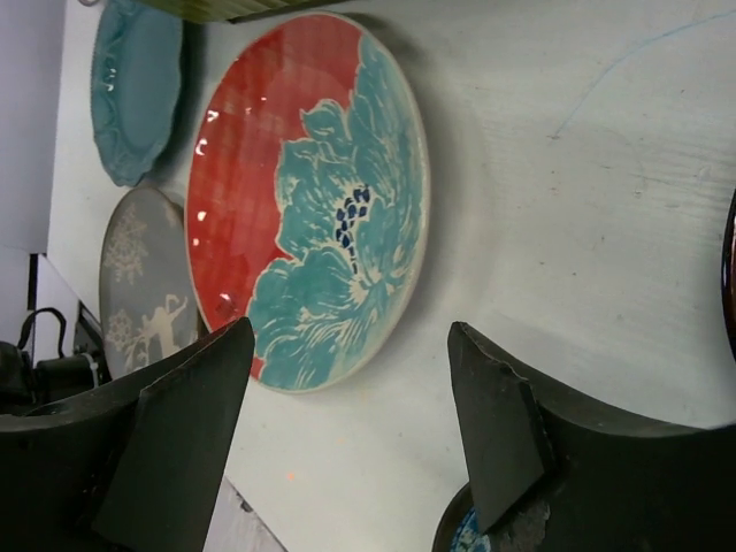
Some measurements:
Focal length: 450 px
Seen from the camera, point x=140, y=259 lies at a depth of 0.439m.
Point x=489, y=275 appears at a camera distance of 0.205m.
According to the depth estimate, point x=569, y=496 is 0.062m from the camera.
